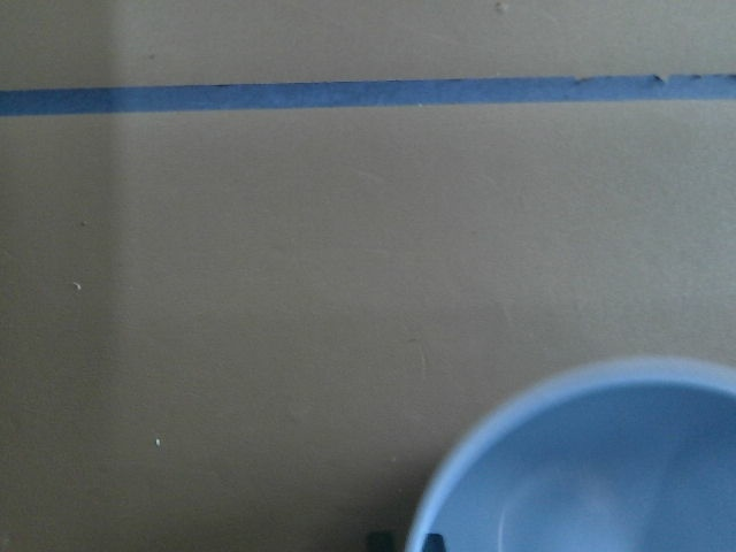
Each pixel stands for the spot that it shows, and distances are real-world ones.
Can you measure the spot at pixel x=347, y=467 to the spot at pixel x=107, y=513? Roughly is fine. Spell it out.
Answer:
nine centimetres
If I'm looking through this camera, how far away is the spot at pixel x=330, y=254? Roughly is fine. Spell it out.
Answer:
twenty centimetres
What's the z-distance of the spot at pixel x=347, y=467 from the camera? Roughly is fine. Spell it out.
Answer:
nineteen centimetres
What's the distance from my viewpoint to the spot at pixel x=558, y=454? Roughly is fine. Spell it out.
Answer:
eighteen centimetres
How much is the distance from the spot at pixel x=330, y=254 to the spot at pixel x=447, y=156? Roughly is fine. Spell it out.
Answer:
six centimetres
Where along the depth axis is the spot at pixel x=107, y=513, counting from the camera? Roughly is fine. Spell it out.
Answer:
nineteen centimetres
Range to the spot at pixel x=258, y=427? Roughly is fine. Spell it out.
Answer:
nineteen centimetres
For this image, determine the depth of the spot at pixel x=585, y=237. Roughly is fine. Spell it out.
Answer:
twenty centimetres
